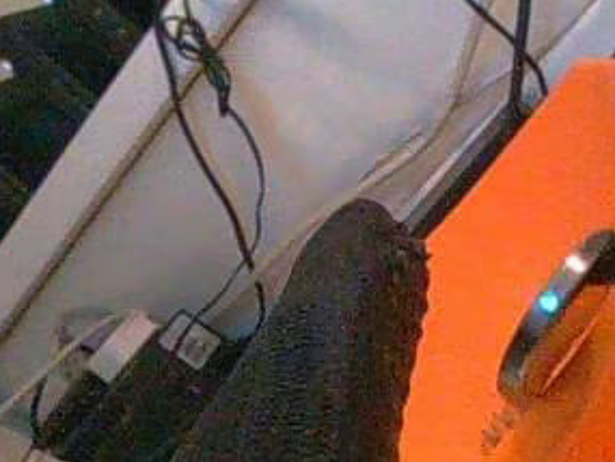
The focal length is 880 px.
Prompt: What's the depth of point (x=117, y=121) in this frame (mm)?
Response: 607 mm

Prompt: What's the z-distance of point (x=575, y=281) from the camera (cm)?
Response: 10.2 cm

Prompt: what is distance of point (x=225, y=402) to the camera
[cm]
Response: 7.3 cm

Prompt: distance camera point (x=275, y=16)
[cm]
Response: 56.2 cm

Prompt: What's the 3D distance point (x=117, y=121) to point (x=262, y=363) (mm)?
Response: 552 mm

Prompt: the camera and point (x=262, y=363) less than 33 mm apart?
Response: No

